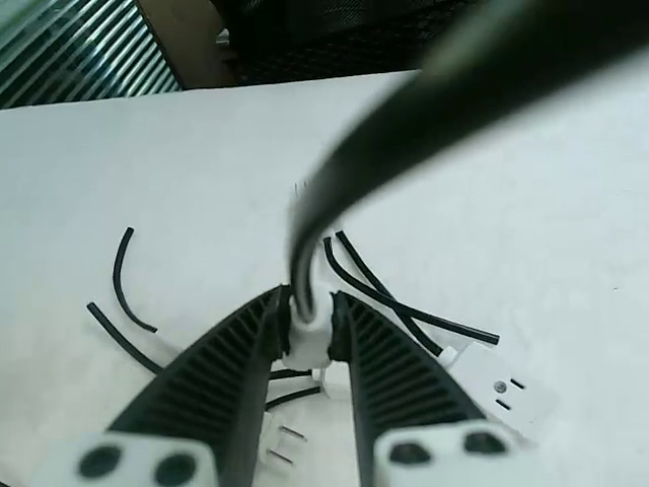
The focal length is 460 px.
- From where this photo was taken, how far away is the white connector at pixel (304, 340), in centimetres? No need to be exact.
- 13 cm.
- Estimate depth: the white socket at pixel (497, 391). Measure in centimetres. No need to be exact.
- 20 cm.
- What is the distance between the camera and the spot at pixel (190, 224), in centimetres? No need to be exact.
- 36 cm.
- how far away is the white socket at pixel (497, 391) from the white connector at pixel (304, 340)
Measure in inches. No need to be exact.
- 5 in.
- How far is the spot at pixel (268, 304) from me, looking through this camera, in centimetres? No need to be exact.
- 12 cm.
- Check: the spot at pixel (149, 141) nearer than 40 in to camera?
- Yes.
